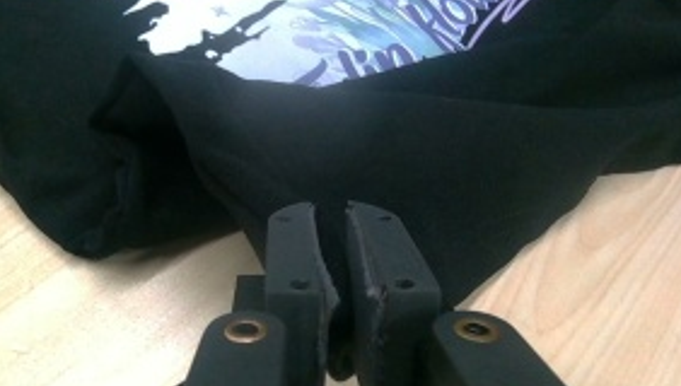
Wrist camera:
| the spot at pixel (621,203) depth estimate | 222 millimetres. |
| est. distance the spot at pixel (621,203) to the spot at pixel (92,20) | 222 millimetres. |
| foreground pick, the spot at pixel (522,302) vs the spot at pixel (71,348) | The spot at pixel (71,348). |
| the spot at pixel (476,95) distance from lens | 228 millimetres. |
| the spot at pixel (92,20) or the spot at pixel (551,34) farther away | The spot at pixel (551,34). |
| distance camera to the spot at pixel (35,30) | 187 millimetres. |
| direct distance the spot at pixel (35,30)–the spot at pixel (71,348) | 126 millimetres. |
